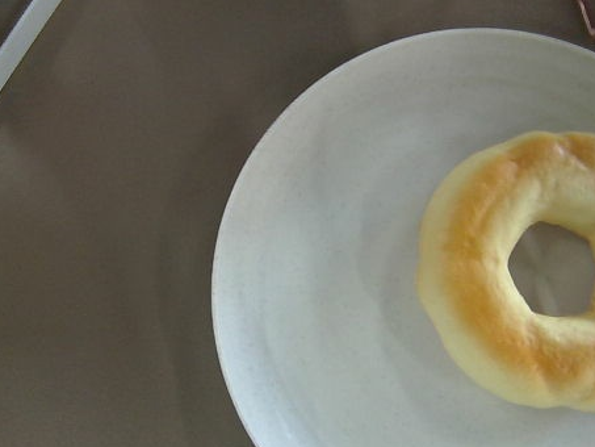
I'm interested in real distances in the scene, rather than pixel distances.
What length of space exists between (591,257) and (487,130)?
0.07 m

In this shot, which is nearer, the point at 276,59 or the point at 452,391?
the point at 452,391

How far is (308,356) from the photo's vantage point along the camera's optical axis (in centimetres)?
24.0

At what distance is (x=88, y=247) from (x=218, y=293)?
0.06 metres

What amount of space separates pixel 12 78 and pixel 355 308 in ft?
0.58

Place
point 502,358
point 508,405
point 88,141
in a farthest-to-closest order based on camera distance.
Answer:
point 88,141 > point 508,405 > point 502,358

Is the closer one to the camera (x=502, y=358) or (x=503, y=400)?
(x=502, y=358)

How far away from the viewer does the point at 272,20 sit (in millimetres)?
270

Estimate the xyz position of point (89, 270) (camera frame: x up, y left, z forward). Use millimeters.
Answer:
(-19, 85, 249)

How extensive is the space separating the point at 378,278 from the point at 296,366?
0.05 metres

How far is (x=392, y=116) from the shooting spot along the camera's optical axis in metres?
0.25

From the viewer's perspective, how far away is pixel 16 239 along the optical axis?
25.2 centimetres

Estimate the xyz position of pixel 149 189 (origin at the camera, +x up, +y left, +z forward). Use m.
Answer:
(0.014, 0.062, 0.256)

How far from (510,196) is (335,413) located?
0.10 metres

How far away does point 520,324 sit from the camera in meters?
0.21

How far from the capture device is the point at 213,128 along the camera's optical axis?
26.1cm

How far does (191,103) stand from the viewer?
0.26 metres

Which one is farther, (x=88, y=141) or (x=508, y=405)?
(x=88, y=141)

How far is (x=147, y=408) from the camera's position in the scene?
0.782 feet

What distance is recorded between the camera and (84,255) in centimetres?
25.0

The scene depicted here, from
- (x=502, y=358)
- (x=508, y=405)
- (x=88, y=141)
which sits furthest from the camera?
(x=88, y=141)

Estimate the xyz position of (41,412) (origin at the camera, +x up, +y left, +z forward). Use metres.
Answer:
(-0.075, 0.102, 0.238)

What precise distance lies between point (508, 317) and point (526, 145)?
6.5 cm
